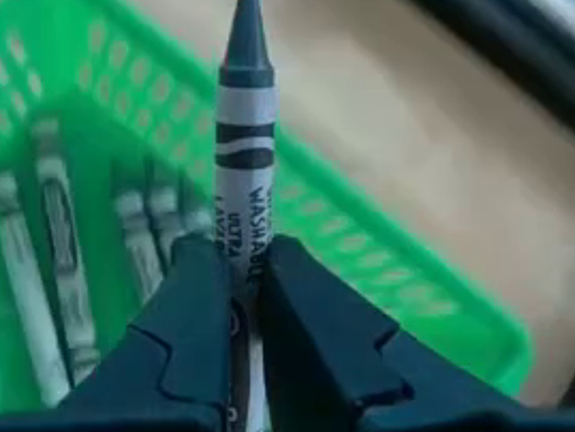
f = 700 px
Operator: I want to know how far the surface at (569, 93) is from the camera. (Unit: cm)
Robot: around 24.2 cm
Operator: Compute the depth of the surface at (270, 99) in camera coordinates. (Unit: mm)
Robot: around 98 mm
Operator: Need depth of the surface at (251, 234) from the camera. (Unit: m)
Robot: around 0.100 m
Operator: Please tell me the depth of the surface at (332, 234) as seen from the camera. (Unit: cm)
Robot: around 18.9 cm
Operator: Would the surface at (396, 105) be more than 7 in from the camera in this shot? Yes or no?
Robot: yes
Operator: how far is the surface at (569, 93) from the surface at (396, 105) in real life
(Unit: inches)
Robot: around 2.2 in
